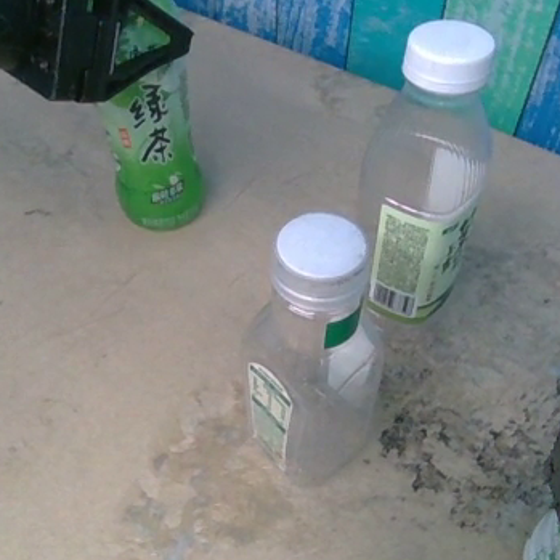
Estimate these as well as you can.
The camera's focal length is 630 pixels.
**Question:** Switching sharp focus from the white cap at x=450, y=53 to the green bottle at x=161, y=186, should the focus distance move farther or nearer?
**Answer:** farther

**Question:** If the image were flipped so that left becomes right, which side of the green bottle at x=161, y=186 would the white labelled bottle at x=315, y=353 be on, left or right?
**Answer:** left

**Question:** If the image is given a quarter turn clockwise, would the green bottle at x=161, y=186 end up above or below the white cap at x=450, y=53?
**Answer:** above

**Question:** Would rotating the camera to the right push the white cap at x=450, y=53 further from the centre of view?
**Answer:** no

